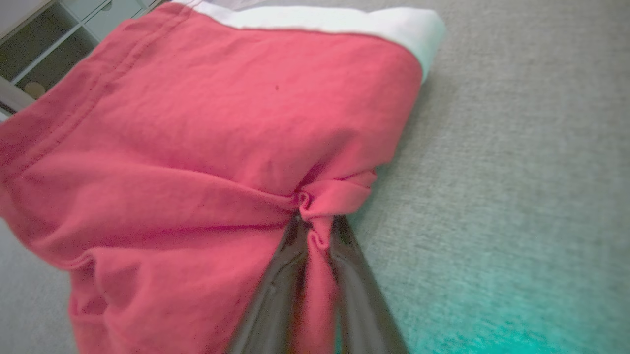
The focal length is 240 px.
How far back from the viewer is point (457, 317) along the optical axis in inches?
2.64

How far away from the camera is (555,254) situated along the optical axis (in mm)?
64

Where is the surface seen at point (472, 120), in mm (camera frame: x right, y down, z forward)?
(60, -29, 91)

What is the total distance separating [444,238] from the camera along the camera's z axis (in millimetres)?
77

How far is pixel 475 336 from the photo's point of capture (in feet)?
0.21

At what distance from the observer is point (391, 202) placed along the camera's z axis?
88mm

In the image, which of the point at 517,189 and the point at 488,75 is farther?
the point at 488,75

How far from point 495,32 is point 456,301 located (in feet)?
0.40

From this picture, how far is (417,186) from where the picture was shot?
87mm

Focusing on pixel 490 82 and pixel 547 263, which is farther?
pixel 490 82

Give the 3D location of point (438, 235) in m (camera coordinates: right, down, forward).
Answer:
(0.040, 0.013, 0.078)

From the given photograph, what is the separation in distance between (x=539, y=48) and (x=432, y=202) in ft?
0.27

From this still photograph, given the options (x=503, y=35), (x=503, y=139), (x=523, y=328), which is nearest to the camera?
(x=523, y=328)

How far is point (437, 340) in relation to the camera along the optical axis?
0.07m

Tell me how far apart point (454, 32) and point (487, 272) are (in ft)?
0.38

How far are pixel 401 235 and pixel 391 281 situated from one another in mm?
16

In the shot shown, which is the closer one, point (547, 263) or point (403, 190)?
point (547, 263)

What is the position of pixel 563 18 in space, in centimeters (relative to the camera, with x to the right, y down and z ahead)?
(11.0, -7.8, 9.8)

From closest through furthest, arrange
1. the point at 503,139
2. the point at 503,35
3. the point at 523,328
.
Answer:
the point at 523,328, the point at 503,139, the point at 503,35

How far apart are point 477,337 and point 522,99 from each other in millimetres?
85

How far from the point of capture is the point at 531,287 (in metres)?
0.06

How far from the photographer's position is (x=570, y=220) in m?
0.07

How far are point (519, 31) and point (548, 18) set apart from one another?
0.01 m
